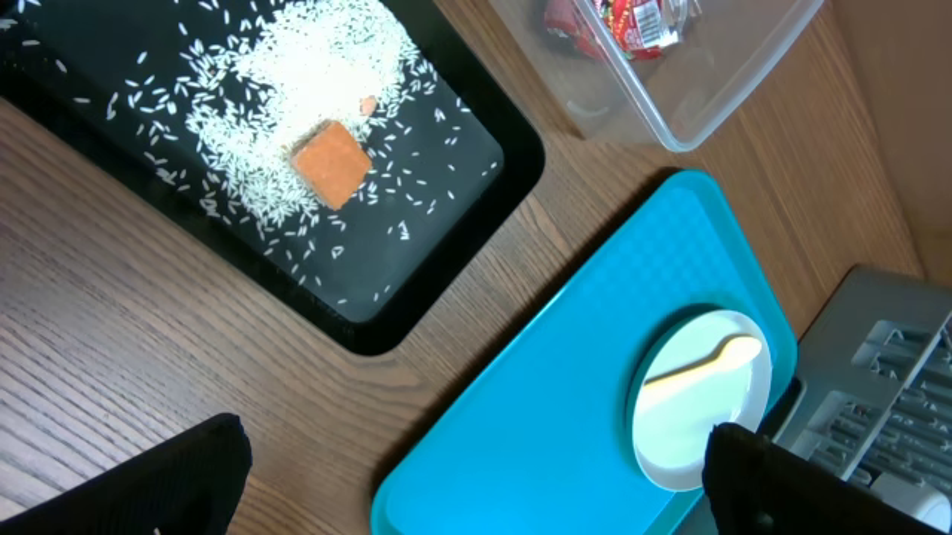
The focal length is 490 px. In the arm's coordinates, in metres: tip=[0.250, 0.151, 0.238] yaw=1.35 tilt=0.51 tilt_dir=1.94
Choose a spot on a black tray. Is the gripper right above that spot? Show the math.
Black tray: at (500, 158)
Going straight down, the gripper lands at: (319, 258)
Gap right in the image: about 0.129 m
Gap up in the image: about 0.067 m
Image right, in the arm's axes = (cos(yaw), sin(yaw)) = (cos(1.35), sin(1.35)) = (0.219, 0.976)
Image up, in the arm's axes = (-sin(yaw), cos(yaw)) = (-0.976, 0.219)
Move = gap right * image right + gap up * image up = 0.129 * (0.219, 0.976) + 0.067 * (-0.976, 0.219) = (-0.037, 0.141) m
New position = tip + move = (0.250, 0.151) + (-0.037, 0.141) = (0.213, 0.292) m
Length of the move = sqrt((-0.037)^2 + 0.141^2) = 0.146 m
Lined up (within 0.02 m)? 0.146 >= 0.02, so no
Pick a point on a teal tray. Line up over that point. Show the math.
Teal tray: at (521, 467)
Going straight down, the gripper lands at: (319, 258)
Gap right in the image: about 0.157 m
Gap up in the image: about -0.191 m
Image right, in the arm's axes = (cos(yaw), sin(yaw)) = (cos(1.35), sin(1.35)) = (0.219, 0.976)
Image up, in the arm's axes = (-sin(yaw), cos(yaw)) = (-0.976, 0.219)
Move = gap right * image right + gap up * image up = 0.157 * (0.219, 0.976) + (-0.191) * (-0.976, 0.219) = (0.221, 0.111) m
New position = tip + move = (0.250, 0.151) + (0.221, 0.111) = (0.471, 0.262) m
Length of the move = sqrt(0.221^2 + 0.111^2) = 0.247 m
Lined up before the move (within 0.02 m)? 0.247 >= 0.02, so no
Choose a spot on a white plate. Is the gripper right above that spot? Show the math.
White plate: at (673, 422)
Going straight down, the gripper lands at: (319, 258)
Gap right in the image: about 0.325 m
Gap up in the image: about -0.184 m
Image right, in the arm's axes = (cos(yaw), sin(yaw)) = (cos(1.35), sin(1.35)) = (0.219, 0.976)
Image up, in the arm's axes = (-sin(yaw), cos(yaw)) = (-0.976, 0.219)
Move = gap right * image right + gap up * image up = 0.325 * (0.219, 0.976) + (-0.184) * (-0.976, 0.219) = (0.251, 0.277) m
New position = tip + move = (0.250, 0.151) + (0.251, 0.277) = (0.501, 0.428) m
Length of the move = sqrt(0.251^2 + 0.277^2) = 0.374 m
Lined up (within 0.02 m)? 0.374 >= 0.02, so no
